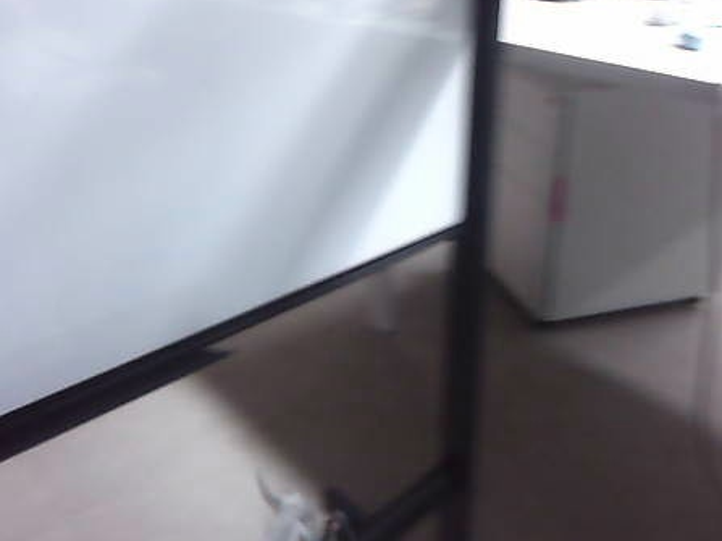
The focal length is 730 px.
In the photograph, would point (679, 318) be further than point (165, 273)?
Yes

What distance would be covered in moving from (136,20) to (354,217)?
261 millimetres

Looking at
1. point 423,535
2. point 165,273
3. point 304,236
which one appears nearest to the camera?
point 165,273

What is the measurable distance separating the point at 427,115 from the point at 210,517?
3.027 feet

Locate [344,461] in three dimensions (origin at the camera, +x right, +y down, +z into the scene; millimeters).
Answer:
(-31, 368, 1430)

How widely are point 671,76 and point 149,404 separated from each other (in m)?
1.193

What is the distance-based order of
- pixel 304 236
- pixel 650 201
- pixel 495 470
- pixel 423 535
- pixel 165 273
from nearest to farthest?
pixel 165 273, pixel 304 236, pixel 423 535, pixel 495 470, pixel 650 201

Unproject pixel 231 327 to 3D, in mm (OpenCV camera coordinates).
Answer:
(-102, 45, 586)

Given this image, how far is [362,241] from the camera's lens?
2.186 feet

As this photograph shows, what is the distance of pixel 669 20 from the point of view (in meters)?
1.312

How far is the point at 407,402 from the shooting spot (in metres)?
1.583

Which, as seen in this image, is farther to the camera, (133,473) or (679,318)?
(679,318)

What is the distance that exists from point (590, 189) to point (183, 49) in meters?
1.277

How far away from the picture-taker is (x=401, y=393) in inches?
63.45

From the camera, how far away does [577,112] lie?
149.3cm

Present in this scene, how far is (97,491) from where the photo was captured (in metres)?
1.370

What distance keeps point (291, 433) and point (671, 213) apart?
99.8cm

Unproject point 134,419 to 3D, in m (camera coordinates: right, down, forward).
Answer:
(-0.466, 0.307, 1.549)

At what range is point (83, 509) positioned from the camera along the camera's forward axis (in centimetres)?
133.5

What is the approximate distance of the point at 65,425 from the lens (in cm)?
50.4

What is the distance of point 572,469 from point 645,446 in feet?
0.543

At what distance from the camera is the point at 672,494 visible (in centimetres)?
130.3
